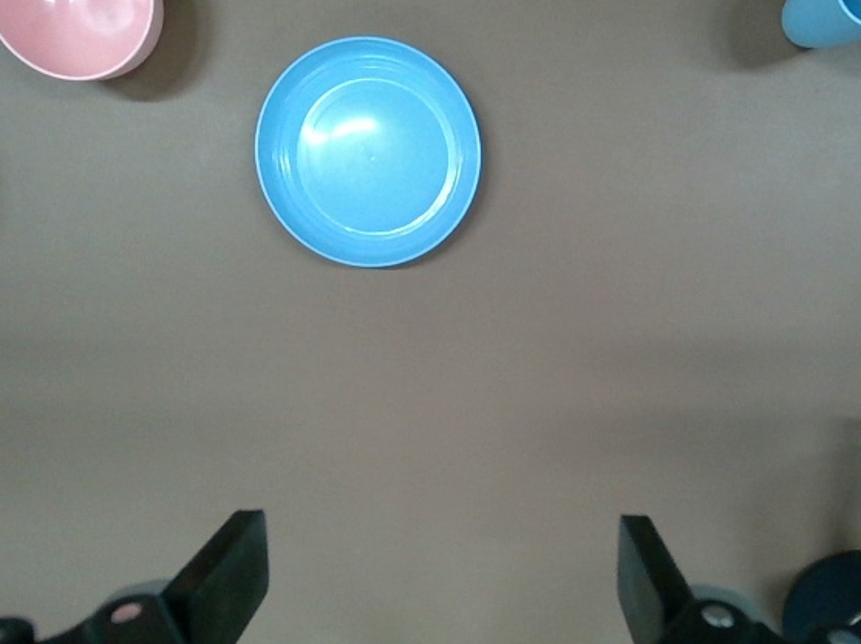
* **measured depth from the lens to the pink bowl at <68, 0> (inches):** 20
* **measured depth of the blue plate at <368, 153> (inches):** 21
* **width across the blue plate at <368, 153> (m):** 0.20
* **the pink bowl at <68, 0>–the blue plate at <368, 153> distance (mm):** 288
